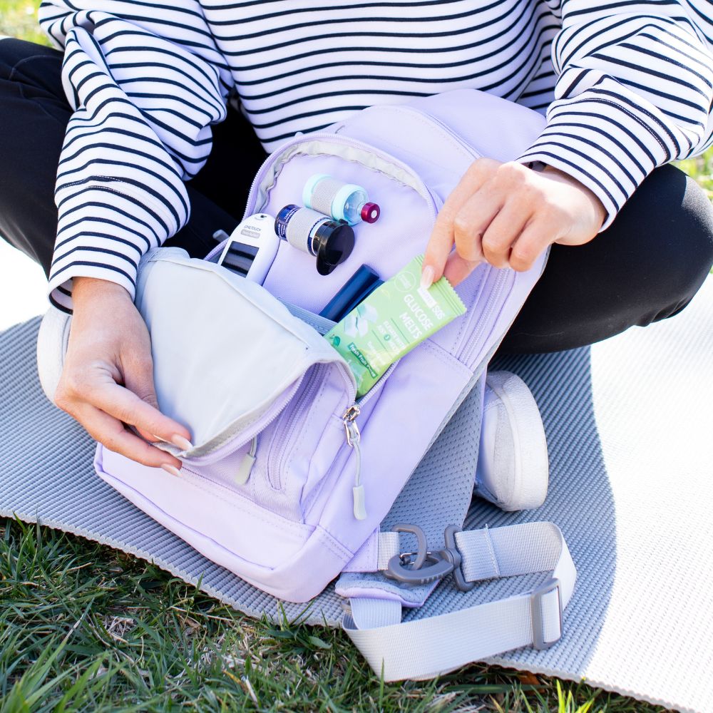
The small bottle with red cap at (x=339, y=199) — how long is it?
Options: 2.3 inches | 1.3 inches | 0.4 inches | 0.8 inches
2.3 inches
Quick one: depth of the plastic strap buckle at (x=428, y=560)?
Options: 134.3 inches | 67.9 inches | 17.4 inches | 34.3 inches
34.3 inches
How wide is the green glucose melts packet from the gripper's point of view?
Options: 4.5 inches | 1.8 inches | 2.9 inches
1.8 inches
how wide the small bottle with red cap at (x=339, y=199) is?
1.0 inches
